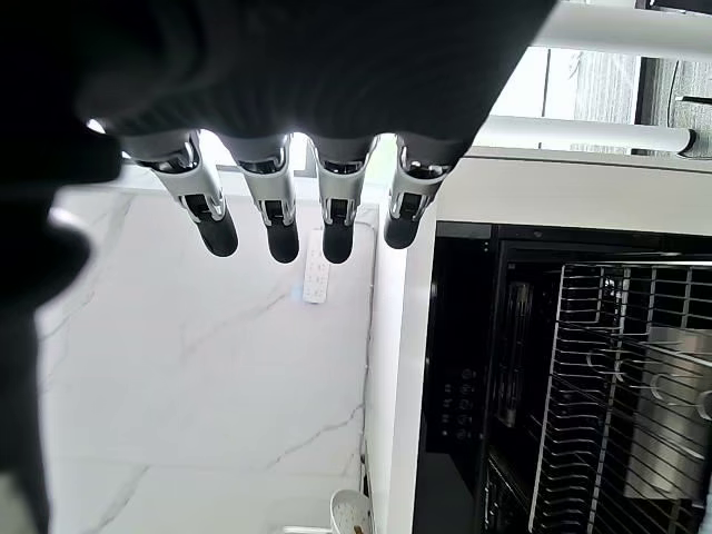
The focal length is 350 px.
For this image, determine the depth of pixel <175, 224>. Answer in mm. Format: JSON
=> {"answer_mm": 705}
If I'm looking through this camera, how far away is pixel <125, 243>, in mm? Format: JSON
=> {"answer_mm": 700}
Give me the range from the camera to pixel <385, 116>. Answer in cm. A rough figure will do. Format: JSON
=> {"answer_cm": 6}
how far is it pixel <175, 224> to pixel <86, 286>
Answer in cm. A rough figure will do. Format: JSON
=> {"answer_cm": 21}
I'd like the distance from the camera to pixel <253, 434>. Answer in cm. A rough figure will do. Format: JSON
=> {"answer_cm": 71}
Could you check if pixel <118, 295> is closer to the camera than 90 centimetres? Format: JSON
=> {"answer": true}
